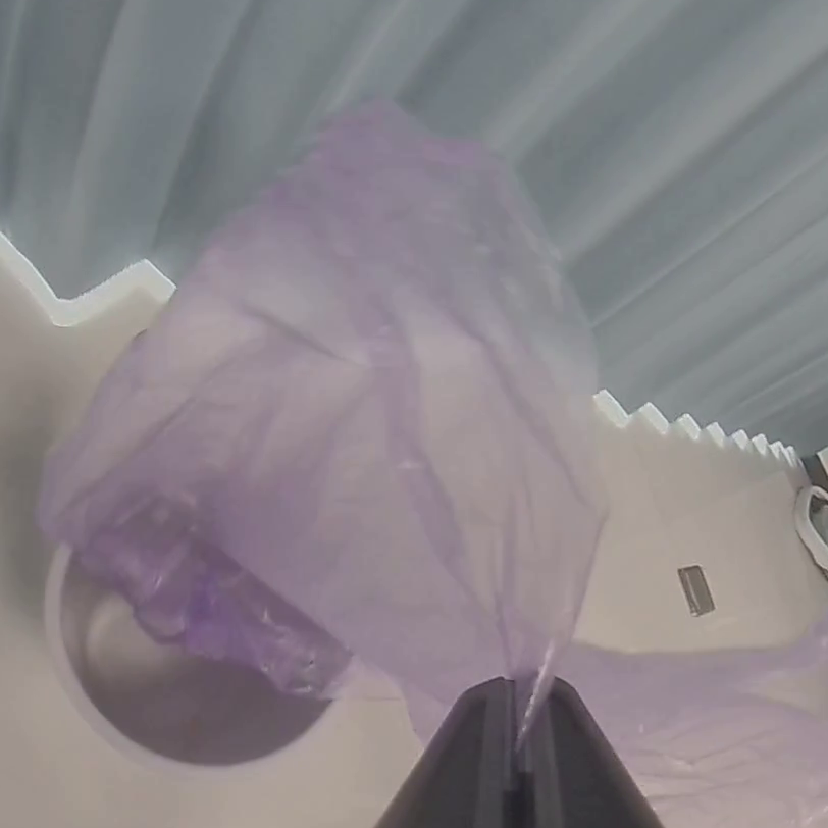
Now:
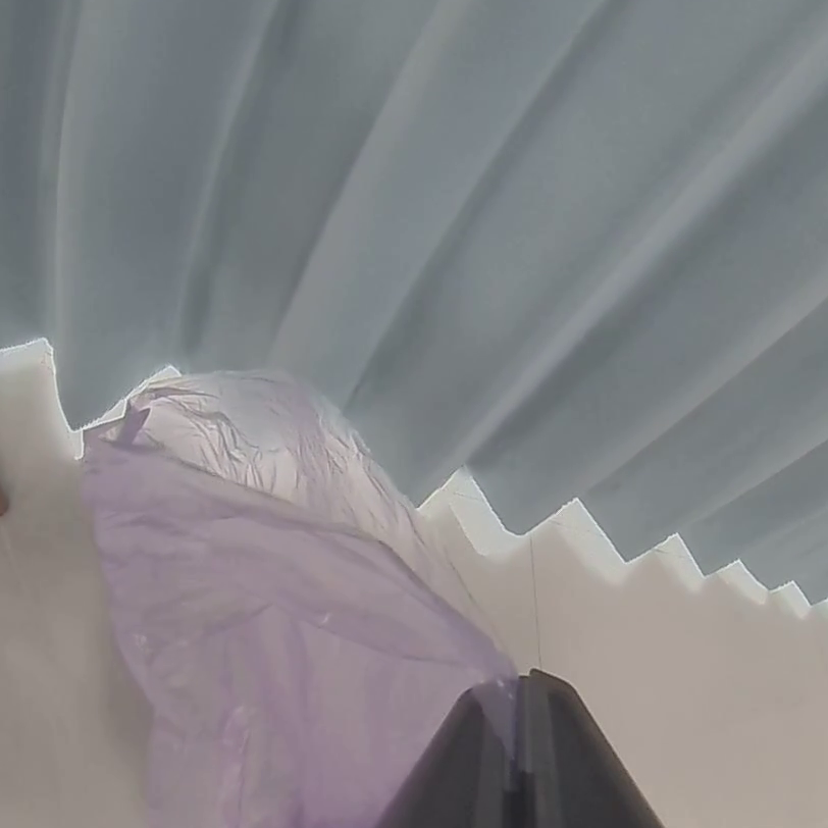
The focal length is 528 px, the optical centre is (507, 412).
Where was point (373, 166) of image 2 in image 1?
[139, 10]
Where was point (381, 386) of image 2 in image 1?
[181, 214]
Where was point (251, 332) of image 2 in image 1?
[57, 176]
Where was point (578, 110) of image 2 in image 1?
out of view
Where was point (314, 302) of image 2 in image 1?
[105, 135]
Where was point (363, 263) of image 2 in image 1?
[144, 97]
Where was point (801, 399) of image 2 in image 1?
[564, 199]
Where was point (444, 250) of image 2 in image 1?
[215, 80]
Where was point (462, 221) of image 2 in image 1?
[228, 53]
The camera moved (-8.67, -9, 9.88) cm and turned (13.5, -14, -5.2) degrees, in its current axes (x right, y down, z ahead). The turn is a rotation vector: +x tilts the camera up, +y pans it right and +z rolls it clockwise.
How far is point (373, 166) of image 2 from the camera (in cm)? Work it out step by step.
Match in image 1: (139, 10)
Lens distortion: too large to triangulate
Depth ≈ 32.5 cm
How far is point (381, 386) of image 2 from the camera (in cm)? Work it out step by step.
Match in image 1: (181, 214)
Lens distortion: too large to triangulate
Depth ≈ 55.2 cm
